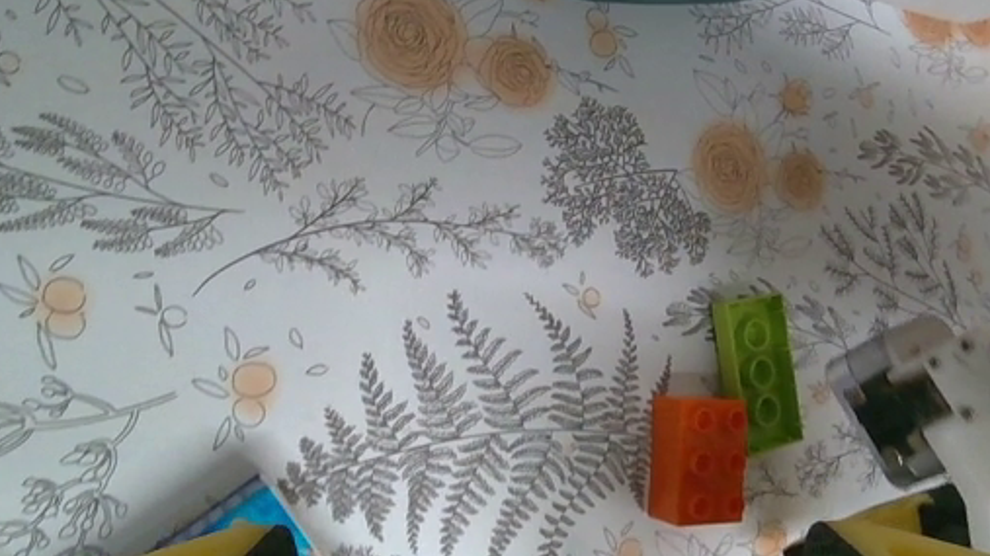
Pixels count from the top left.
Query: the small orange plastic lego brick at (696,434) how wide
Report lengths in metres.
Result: 0.035
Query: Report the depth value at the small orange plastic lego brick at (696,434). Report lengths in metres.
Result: 0.287
